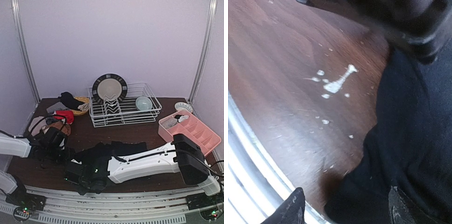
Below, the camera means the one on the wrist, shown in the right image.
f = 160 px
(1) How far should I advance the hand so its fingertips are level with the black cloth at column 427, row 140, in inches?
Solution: 1.6 inches
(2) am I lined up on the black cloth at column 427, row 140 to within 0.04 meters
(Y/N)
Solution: N
